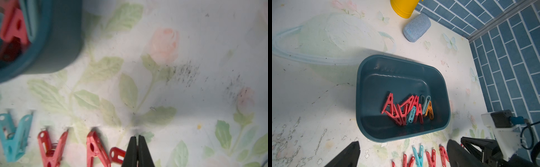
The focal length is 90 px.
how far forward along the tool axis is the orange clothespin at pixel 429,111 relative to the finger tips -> 18.0 centimetres
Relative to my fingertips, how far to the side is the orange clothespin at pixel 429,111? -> right: 8.6 centimetres
